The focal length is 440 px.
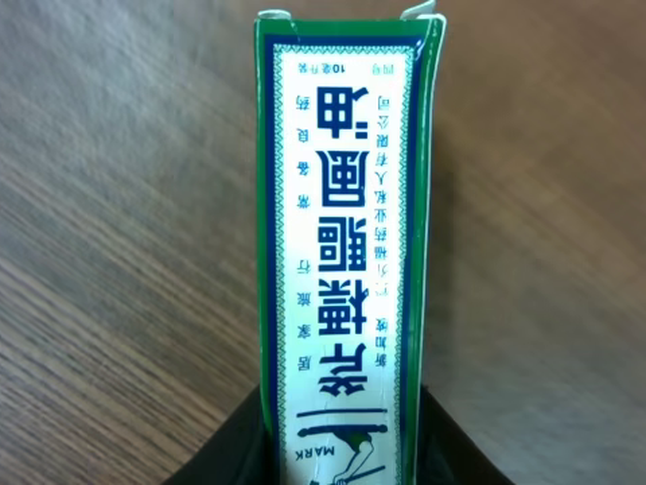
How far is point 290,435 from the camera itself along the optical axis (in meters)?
0.073

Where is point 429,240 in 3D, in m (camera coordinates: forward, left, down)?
(0.110, -0.027, -0.001)

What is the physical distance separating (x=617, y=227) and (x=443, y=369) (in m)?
0.060

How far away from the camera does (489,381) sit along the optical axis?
0.110 meters

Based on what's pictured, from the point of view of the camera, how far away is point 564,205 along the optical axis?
0.112 m

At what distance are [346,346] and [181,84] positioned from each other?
7.7 centimetres

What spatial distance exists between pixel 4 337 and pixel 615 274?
6.05 inches

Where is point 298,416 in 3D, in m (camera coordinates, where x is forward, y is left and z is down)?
(0.073, 0.004, 0.029)

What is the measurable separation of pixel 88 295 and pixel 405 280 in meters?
0.078

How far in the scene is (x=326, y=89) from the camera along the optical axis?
0.068m

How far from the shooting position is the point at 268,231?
7.1 centimetres

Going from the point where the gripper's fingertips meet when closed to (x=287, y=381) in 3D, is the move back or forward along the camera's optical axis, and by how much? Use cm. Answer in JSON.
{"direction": "back", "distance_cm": 2.2}

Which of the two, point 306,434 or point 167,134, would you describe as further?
point 167,134

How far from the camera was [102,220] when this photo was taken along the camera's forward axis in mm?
107

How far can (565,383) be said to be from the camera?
111 mm

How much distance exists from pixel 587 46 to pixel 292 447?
0.122 meters

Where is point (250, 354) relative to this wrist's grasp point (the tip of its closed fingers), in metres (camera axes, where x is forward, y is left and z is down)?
(0.013, 0.021, -0.007)

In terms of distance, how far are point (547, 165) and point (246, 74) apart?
0.265ft

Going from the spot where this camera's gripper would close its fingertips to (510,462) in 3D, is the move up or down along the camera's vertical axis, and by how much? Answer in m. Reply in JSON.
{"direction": "down", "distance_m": 0.022}

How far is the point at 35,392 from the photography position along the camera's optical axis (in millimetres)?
105

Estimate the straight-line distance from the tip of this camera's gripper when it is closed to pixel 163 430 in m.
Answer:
0.045

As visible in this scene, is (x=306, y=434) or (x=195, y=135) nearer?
(x=306, y=434)

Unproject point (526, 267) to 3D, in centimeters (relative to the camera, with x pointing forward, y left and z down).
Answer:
(11.1, -5.3, 0.6)

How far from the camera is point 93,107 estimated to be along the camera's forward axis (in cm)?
10.7
